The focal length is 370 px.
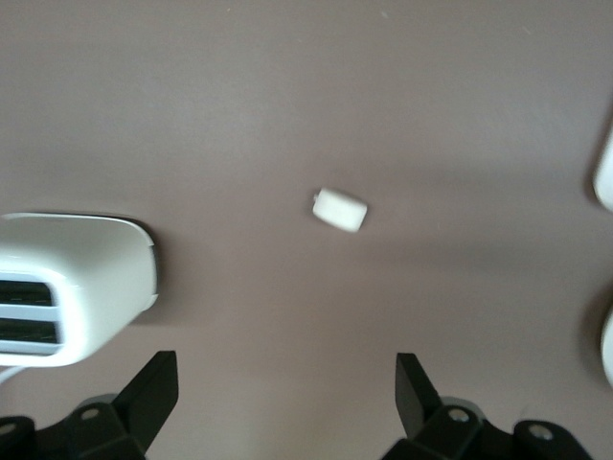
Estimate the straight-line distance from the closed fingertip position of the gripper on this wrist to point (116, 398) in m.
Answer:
0.07

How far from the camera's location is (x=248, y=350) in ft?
1.77

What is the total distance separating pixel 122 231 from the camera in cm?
46.2

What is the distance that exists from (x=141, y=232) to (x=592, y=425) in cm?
69.7

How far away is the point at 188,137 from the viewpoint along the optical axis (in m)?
0.47

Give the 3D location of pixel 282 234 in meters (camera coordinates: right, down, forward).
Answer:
(-0.036, 0.000, 0.496)

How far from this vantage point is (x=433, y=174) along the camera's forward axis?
46.7 cm

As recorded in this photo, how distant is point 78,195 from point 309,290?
0.34 metres

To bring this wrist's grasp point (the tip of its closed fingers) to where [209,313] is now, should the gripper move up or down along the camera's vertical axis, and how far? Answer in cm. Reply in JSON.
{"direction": "down", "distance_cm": 5.1}

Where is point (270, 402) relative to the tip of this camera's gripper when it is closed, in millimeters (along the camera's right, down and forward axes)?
(-49, 193, 395)

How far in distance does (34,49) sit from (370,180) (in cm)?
44.6

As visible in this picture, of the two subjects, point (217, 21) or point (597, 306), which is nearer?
point (217, 21)

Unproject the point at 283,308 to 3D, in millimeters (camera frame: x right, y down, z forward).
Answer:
(-37, 104, 521)

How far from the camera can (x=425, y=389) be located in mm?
119

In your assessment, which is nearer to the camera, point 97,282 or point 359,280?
point 97,282

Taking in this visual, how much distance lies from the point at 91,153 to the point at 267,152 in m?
0.23

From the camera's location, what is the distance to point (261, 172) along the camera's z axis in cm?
47.7

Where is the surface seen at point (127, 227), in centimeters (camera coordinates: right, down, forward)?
(-23.4, -0.8, 47.6)

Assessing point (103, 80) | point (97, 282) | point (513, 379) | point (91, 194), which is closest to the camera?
point (97, 282)

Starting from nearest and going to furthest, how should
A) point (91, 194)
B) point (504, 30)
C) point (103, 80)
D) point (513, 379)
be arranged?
point (504, 30)
point (103, 80)
point (91, 194)
point (513, 379)

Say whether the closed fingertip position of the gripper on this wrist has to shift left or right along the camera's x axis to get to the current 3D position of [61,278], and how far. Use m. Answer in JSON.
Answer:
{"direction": "left", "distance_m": 0.224}

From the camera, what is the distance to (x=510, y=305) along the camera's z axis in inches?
19.80

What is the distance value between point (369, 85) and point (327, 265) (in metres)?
0.23

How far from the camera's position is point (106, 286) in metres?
0.39

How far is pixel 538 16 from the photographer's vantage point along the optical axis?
418mm

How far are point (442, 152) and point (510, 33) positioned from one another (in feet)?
0.50
